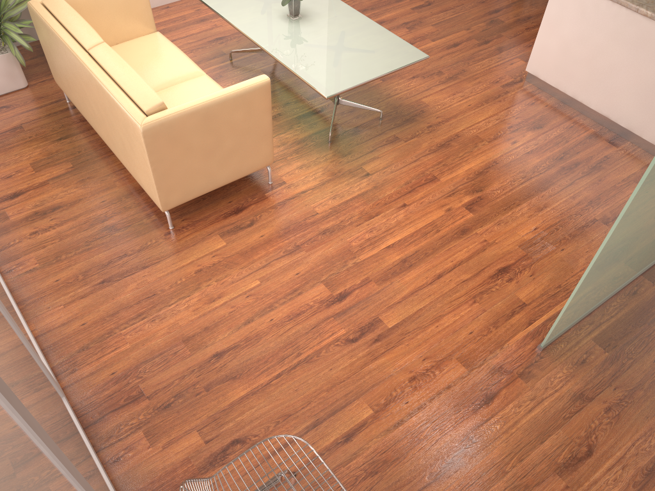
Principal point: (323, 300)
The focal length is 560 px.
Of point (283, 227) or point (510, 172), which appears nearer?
point (283, 227)

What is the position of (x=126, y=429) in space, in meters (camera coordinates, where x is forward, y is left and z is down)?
(2.84, 0.99, 0.65)

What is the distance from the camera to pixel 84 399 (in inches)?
116

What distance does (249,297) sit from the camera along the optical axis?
3.38m

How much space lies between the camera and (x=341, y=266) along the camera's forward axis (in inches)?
140

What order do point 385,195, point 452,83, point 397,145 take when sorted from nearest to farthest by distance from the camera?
point 385,195 < point 397,145 < point 452,83

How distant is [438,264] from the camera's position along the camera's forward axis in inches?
141

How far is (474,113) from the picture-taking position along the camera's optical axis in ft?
15.2

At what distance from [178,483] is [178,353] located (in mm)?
735

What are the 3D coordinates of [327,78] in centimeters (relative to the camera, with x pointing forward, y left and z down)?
(385, -3, -151)

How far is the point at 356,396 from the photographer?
299cm

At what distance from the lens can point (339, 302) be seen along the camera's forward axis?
133 inches

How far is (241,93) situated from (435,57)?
2.56 metres

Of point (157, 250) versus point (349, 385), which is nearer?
point (349, 385)

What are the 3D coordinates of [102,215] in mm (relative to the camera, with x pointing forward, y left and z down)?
(3768, 1477, -564)

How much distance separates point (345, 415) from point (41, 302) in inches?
75.0

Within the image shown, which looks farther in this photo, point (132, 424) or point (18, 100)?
point (18, 100)

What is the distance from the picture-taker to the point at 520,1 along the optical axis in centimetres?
590

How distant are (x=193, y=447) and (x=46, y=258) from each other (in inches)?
64.6

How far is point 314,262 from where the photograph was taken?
3570 mm

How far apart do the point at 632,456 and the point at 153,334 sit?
2.60 m

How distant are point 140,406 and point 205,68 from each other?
10.7ft

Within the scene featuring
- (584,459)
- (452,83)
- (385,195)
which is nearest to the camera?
(584,459)
